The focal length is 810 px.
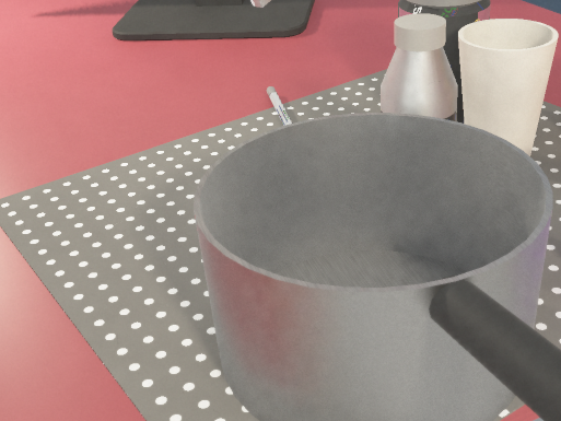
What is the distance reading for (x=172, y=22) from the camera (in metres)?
0.913

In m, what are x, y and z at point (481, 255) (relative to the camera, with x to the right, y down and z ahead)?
(0.115, 0.026, 0.461)

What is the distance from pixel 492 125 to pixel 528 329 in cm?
31.8

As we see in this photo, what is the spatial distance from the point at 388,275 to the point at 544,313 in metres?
0.090

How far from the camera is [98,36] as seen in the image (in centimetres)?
91.9

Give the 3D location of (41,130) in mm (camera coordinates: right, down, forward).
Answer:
(-209, -70, 707)

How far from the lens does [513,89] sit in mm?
553

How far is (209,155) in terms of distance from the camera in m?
0.640

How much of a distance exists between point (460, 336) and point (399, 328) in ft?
0.109

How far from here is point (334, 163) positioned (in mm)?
473

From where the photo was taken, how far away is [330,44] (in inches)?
33.27

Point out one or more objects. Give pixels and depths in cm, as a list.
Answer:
- cup (505, 75): 54.8 cm
- monitor (182, 4): 96.9 cm

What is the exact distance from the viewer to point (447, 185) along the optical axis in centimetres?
46.1

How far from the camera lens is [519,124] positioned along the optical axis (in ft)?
1.874

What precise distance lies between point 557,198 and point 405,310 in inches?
10.61
